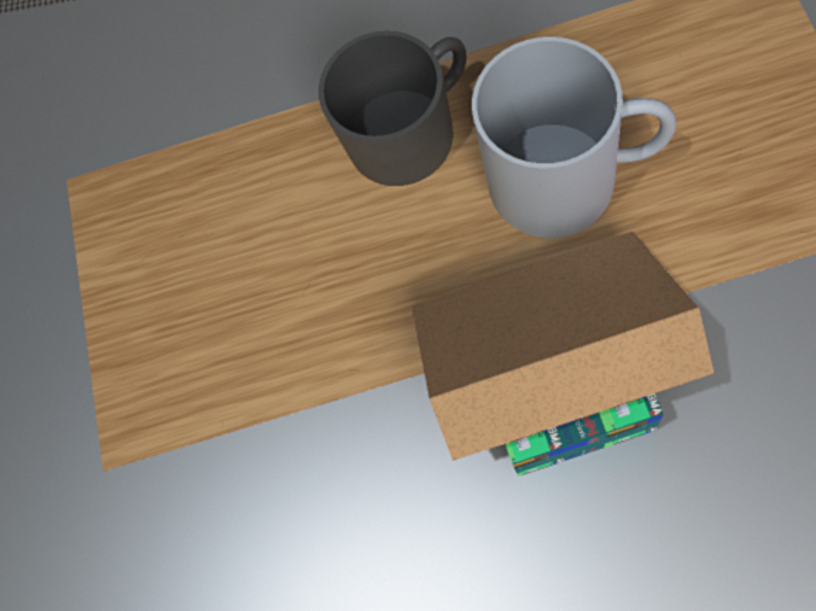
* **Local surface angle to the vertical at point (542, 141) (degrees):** 90
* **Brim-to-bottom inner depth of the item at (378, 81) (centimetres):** 7.2
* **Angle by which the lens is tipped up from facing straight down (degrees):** 20
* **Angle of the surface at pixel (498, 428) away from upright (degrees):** 45
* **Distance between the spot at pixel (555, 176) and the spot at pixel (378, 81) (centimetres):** 19.2
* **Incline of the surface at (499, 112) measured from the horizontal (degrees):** 90
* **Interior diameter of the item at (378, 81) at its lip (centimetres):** 7.8
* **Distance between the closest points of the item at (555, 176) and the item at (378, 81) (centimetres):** 3.1
